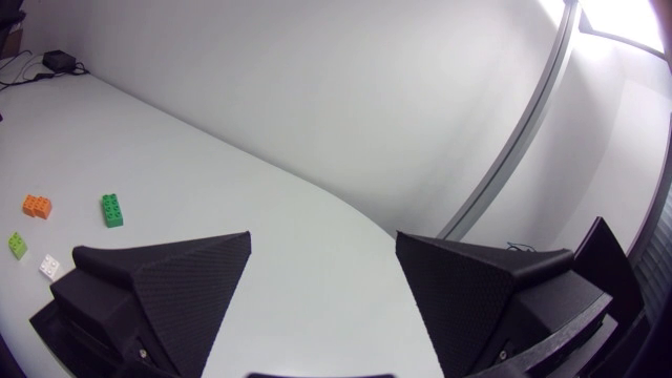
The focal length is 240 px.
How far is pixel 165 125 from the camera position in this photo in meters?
0.613

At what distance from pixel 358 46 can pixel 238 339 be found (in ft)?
2.445

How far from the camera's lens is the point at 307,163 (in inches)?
31.29

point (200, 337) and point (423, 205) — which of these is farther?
point (423, 205)

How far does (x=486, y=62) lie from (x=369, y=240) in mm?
733

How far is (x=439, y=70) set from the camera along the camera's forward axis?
2.145 feet

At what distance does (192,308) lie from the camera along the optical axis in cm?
6.0

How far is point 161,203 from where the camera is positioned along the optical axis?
0.388 meters

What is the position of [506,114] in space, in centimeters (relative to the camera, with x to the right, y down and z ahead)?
(69.7, -24.0, 71.2)

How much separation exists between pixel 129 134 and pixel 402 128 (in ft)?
2.716

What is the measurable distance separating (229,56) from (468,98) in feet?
2.622

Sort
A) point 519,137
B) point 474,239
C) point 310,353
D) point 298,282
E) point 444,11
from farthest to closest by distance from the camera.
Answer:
point 474,239 → point 444,11 → point 519,137 → point 298,282 → point 310,353

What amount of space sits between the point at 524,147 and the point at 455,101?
29.1 centimetres

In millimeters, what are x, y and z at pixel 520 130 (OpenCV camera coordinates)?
(556, -133, 512)

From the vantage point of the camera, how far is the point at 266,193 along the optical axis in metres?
0.619

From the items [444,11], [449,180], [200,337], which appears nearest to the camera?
[200,337]

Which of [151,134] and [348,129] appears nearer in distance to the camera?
[151,134]

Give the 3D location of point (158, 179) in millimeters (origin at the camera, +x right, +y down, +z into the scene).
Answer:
(-372, 5, 432)

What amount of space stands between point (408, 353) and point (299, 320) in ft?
0.799

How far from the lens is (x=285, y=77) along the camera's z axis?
66.3 centimetres

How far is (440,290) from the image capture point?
0.071 meters

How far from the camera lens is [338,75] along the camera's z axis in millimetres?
665

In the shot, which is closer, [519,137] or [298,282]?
[298,282]
